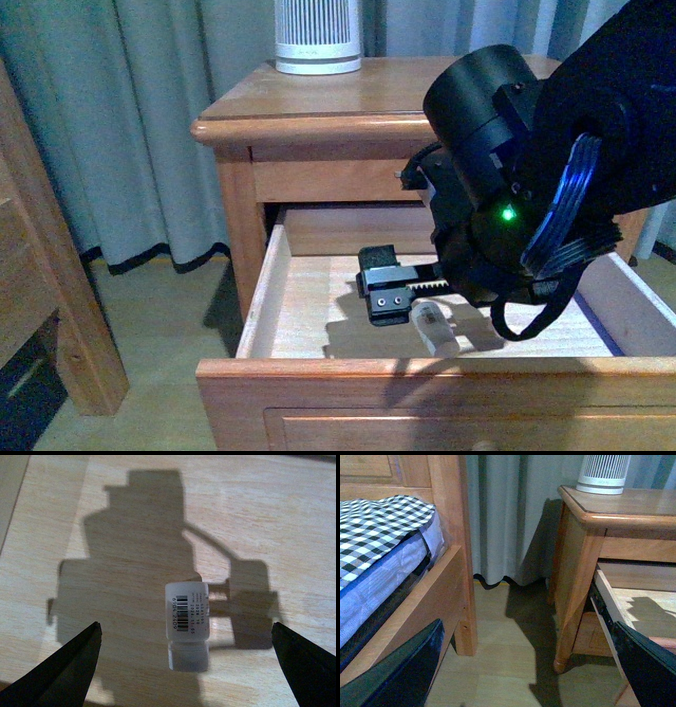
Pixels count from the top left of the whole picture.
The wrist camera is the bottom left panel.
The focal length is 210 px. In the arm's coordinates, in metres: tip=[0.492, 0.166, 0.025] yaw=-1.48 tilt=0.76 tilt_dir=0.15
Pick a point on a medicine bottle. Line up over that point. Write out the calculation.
Medicine bottle: pixel (188, 626)
Going straight down, the gripper lands at: (182, 631)
Offset right in the image ≈ 0.003 m
Offset up in the image ≈ 0.003 m
Image right, in the arm's axes = (cos(yaw), sin(yaw)) = (cos(-1.48), sin(-1.48)) = (0.091, -0.996)
Image up, in the arm's axes = (-sin(yaw), cos(yaw)) = (0.996, 0.091)
Move = offset right × image right + offset up × image up = 0.003 × (0.091, -0.996) + 0.003 × (0.996, 0.091) = (0.003, -0.003) m
Goal = tip + move = (0.492, 0.166) + (0.003, -0.003) = (0.495, 0.163) m
Distance to move = √(0.003² + (-0.003)²) = 0.004 m
Lined up before moving (within 0.02 m)? 0.004 < 0.02, so yes
